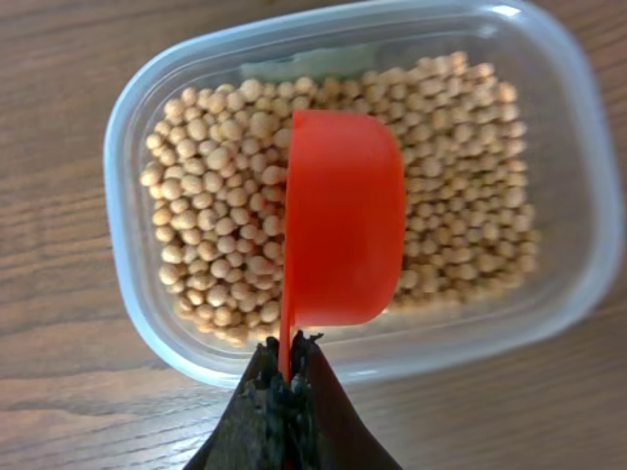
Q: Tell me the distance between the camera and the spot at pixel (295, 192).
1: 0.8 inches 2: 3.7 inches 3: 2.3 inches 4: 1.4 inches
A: 2
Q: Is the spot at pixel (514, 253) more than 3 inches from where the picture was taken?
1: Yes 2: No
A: 1
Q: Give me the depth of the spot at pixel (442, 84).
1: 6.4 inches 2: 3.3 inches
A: 1
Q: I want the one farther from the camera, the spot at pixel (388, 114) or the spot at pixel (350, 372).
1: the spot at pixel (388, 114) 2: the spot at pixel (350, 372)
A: 1
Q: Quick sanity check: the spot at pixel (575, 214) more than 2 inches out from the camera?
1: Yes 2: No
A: 1
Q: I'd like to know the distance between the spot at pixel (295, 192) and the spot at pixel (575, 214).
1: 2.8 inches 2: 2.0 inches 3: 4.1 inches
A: 3
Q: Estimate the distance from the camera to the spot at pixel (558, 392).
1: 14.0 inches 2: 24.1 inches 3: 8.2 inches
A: 3
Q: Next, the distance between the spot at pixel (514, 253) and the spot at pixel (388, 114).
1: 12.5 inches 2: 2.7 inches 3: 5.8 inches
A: 2
